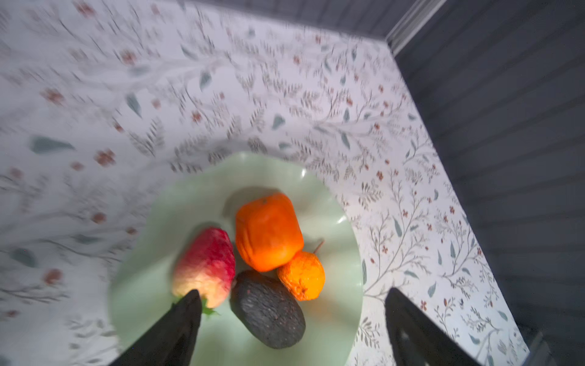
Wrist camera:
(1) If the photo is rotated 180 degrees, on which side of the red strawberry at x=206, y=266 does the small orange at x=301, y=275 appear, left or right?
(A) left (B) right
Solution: A
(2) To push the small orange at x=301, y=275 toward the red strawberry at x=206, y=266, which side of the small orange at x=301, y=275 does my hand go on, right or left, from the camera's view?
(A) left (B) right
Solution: B
